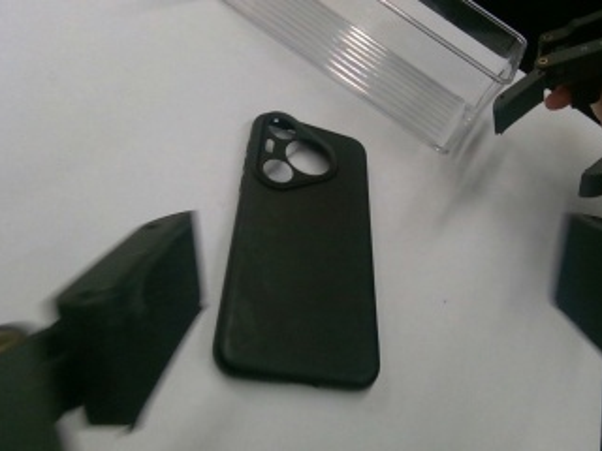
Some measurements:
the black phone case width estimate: 7.6 cm
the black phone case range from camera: 18.6 cm
